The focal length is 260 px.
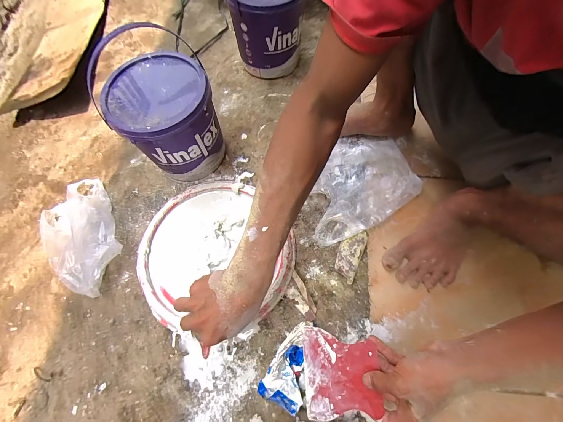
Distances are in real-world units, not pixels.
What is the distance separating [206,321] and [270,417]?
0.759ft

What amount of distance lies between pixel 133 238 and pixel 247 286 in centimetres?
34.5

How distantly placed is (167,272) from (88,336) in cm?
18.3

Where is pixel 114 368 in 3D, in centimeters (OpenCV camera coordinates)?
(-29.9, 28.1, 46.5)

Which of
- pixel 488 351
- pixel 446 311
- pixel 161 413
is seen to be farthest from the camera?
pixel 446 311

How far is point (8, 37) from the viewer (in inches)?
31.76

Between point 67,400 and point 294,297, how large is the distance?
429 millimetres

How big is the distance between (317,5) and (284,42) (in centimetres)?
31.2

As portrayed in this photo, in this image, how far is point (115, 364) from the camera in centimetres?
46.6

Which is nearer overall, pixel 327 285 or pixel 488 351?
pixel 488 351

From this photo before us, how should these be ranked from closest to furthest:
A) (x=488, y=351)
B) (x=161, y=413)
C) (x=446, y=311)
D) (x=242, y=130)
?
1. (x=488, y=351)
2. (x=161, y=413)
3. (x=446, y=311)
4. (x=242, y=130)

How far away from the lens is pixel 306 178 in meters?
0.34

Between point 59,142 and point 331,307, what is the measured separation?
0.75 metres

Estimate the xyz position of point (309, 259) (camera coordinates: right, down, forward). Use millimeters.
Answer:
(56, 98, 524)

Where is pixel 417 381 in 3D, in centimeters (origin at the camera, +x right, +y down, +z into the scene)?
(15.5, 19.5, 29.7)

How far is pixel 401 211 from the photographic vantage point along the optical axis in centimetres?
55.4

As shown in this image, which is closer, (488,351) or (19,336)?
(488,351)

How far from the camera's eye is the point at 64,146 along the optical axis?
64.0 cm

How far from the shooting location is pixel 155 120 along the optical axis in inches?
17.09

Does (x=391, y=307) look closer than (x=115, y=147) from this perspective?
Yes

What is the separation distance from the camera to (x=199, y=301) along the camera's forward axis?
344mm

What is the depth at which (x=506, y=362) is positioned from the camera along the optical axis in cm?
27.9

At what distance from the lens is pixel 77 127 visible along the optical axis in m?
0.67
